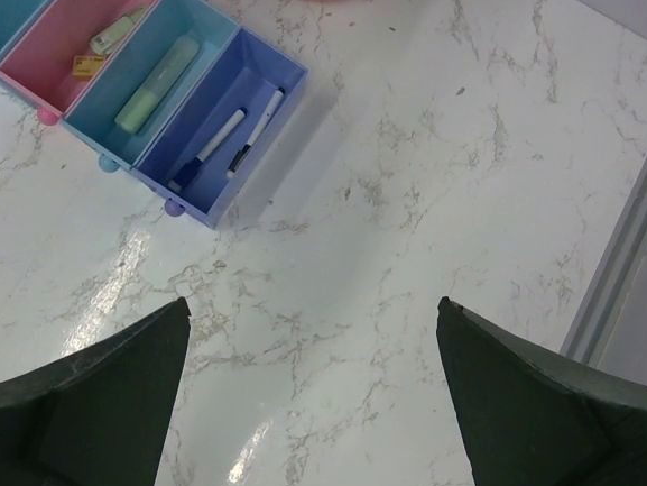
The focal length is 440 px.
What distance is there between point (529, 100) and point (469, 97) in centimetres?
7.1

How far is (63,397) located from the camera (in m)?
0.07

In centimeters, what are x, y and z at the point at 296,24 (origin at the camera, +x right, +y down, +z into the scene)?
(-3.0, -24.1, 48.4)

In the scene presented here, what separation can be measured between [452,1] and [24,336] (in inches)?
22.76

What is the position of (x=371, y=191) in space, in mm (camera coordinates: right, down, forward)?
(51, -54, 466)

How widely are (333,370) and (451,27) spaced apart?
402 millimetres

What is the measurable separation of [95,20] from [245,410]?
0.42 metres

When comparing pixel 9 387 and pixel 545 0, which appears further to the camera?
pixel 545 0

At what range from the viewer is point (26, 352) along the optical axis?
0.41 meters

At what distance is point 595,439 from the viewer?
65mm

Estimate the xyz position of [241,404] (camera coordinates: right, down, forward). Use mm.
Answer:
(-80, 158, 424)

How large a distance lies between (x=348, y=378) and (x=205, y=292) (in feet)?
0.55

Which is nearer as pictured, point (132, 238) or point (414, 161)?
point (132, 238)

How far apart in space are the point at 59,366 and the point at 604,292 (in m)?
0.54

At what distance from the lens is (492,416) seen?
0.10 metres

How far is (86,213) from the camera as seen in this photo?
0.43m

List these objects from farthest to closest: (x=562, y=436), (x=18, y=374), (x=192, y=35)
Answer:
(x=192, y=35), (x=18, y=374), (x=562, y=436)

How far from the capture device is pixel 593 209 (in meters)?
0.49

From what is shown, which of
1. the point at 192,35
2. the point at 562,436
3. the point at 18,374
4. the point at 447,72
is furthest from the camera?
the point at 447,72

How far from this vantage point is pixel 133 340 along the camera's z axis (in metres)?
0.10

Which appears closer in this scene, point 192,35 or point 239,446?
point 239,446

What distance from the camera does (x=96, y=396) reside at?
0.09 m

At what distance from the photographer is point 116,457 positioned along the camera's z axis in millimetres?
94
